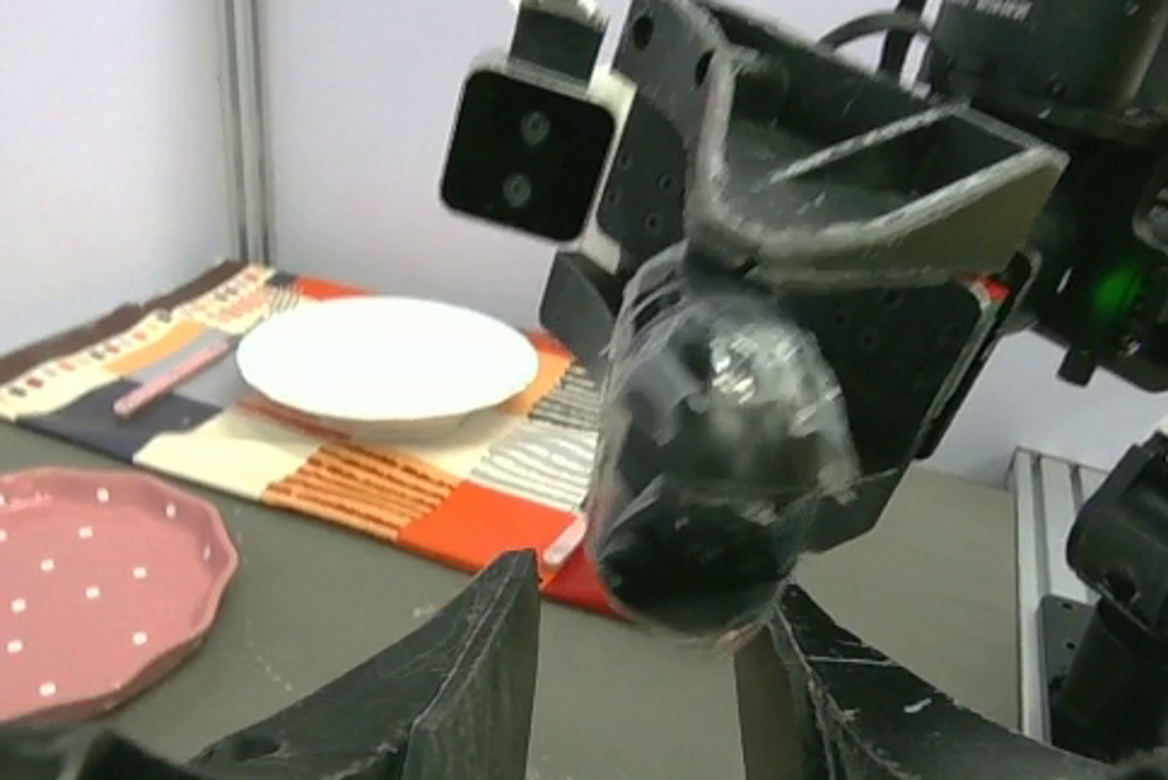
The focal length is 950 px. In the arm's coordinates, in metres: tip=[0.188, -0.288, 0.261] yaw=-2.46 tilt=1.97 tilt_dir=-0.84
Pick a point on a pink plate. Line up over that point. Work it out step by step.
Pink plate: at (42, 592)
Spot straight below the gripper: (631, 572)
Offset right in the image ≈ -0.275 m
Offset up in the image ≈ 0.253 m, ignoring height (the point only appears below the landing spot because of the viewpoint)
Image right, in the arm's axes = (cos(yaw), sin(yaw)) = (cos(-2.46), sin(-2.46)) = (-0.777, -0.630)
Image up, in the arm's axes = (-sin(yaw), cos(yaw)) = (0.630, -0.777)
Move = offset right * image right + offset up * image up = -0.275 * (-0.777, -0.630) + 0.253 * (0.630, -0.777) = (0.373, -0.023) m
Target = tip + move = (0.188, -0.288) + (0.373, -0.023) = (0.561, -0.311) m
Distance to move = sqrt(0.373^2 + (-0.023)^2) = 0.374 m
Already lined up (within 0.02 m)? 0.374 >= 0.02, so no
